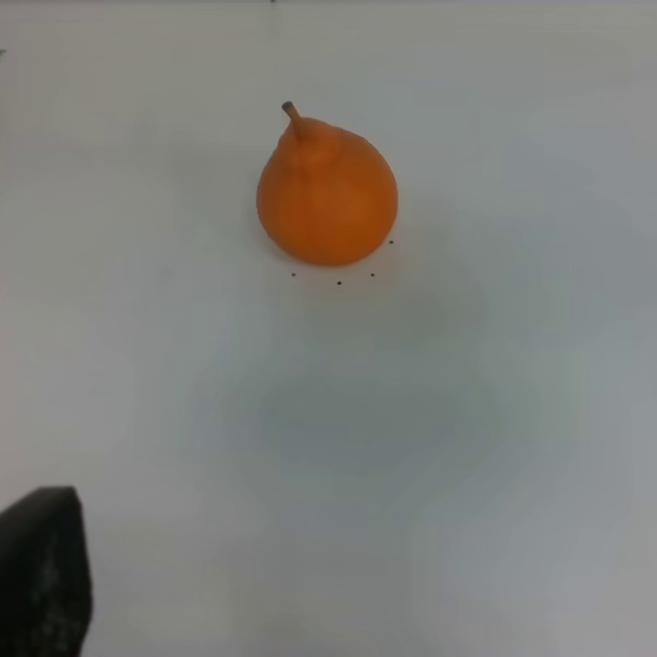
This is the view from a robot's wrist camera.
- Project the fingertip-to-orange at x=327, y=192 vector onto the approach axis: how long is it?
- ~35cm
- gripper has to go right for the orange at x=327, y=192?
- no
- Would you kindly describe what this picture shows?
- A rounded orange fruit-like object with a short brown stem sits on a plain whitish surface near a few small dark dots, with part of a dark object at the lower left edge.
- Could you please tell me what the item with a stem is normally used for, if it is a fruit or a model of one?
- Eating, or display if it's a model.
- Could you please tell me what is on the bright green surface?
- The surface is actually whitish-grey rather than bright green, and an orange fruit-like object is on it.
